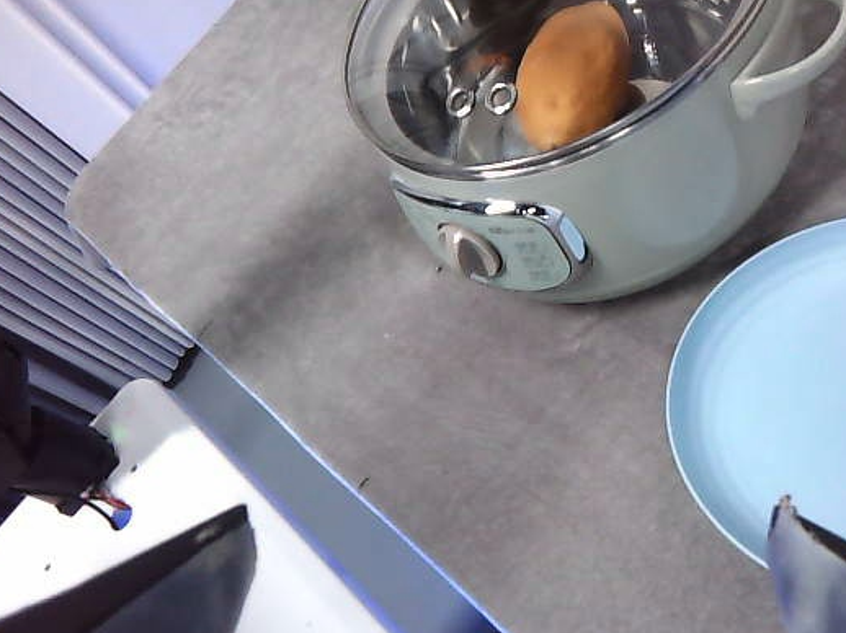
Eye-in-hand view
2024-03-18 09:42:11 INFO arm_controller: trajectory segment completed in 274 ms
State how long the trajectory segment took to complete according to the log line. 274 ms
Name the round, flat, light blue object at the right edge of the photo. A plate
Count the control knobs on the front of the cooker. One
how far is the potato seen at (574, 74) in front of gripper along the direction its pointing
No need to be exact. The remaining forward travel before the fingers are even with the potato seen at (574, 74) is 32 cm.
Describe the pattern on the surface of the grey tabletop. Mottled, like stone or concrete
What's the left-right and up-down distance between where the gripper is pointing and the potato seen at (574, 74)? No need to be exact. To face the potato seen at (574, 74) head-on, the hand should translate 3 cm right and 8 cm up.
